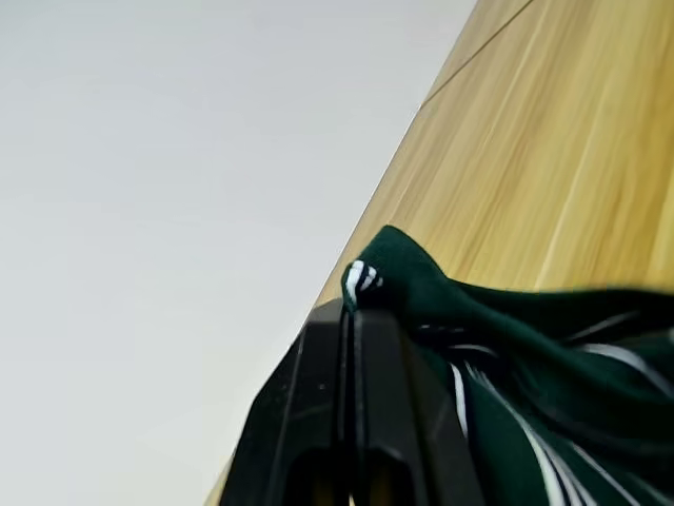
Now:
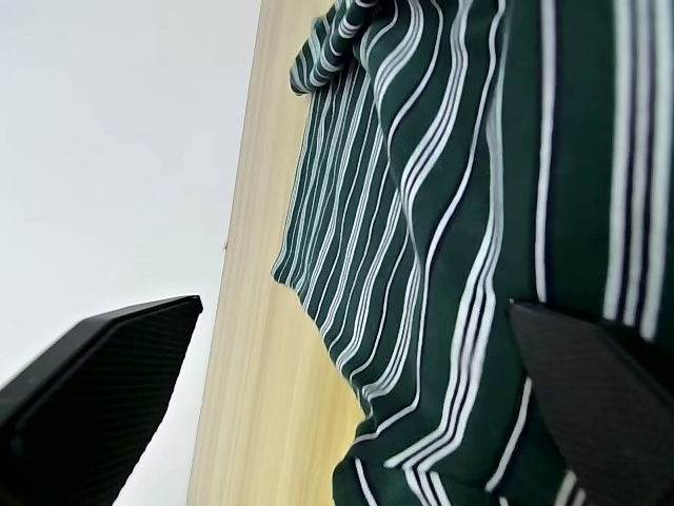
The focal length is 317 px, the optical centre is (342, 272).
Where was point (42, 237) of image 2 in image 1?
[155, 308]
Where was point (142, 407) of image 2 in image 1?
on the gripper
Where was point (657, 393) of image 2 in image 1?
on the gripper
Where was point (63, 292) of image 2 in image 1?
[147, 359]
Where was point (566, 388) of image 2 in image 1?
on the gripper
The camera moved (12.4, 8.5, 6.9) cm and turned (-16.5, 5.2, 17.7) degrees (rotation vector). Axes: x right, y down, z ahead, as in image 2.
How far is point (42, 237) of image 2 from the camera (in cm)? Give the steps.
Match in image 1: (155, 308)
Lens distortion: small
With the camera's turn undone = (155, 308) rotated by (16.5, -5.2, -17.7) degrees = (125, 279)
Disparity in x = 125 - 42 = 83 px
Pixels from centre = 125 - 342 = -217 px
Depth = (focal length × move right - pixels from centre × move ahead) / disparity = (317 × 12.4 - (-217) × 6.9) / 83 = (3930.8 - (-1497.3)) / 83 = 5428.1 / 83 = 65.4 cm
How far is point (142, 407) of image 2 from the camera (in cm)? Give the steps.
Match in image 1: it moves with the camera, so can't triangulate
Estimated depth ≈ 6.7 cm
